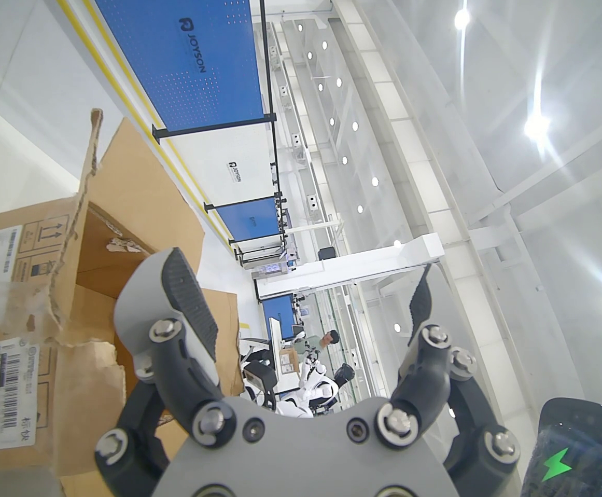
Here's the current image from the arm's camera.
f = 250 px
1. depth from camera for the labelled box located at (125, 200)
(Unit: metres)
I'd say 0.307 metres.
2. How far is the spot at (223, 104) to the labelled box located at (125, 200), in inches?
Best guess: 91.3 inches.
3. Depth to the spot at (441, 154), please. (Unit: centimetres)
523.3 centimetres from the camera.
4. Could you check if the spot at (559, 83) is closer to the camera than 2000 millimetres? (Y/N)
N
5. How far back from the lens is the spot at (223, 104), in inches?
Looks like 87.3 inches.
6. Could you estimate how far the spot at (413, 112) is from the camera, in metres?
5.583 metres or so.
